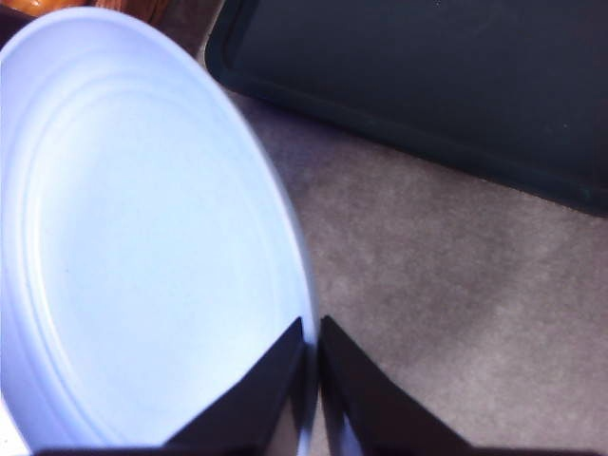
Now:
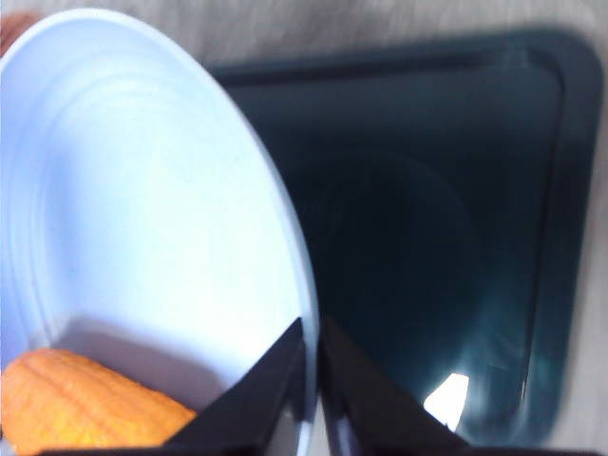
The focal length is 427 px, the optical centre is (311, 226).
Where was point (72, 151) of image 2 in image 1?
out of view
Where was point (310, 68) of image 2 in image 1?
out of view
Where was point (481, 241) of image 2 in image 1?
out of view
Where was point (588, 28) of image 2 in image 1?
out of view
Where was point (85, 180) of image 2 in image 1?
out of view
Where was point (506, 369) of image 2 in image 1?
out of view
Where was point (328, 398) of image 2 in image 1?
on the gripper
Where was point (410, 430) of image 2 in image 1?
on the gripper
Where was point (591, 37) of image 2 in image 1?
out of view
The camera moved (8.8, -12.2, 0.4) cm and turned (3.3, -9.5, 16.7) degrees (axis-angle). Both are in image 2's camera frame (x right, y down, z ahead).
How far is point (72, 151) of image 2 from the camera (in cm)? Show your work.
Match in image 1: out of view, so can't triangulate
Estimated depth ~ 17.9 cm
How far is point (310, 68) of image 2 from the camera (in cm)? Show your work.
Match in image 1: out of view, so can't triangulate
Estimated depth ~ 22.5 cm
